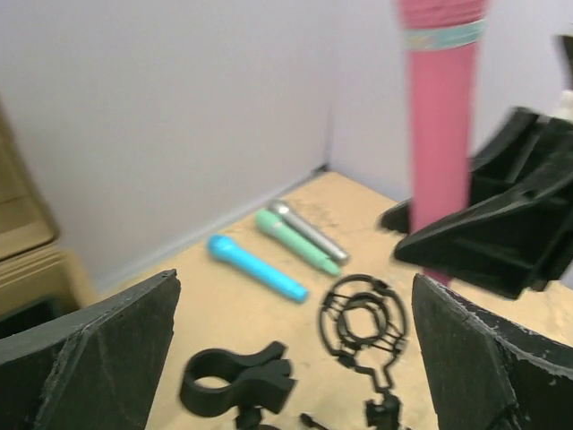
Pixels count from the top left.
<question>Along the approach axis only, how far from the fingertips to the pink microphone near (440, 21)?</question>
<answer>3.8 in</answer>
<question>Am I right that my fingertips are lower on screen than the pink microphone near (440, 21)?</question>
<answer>yes</answer>
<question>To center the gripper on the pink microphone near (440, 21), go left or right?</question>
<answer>right</answer>
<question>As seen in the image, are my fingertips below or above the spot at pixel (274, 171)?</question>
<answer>below</answer>
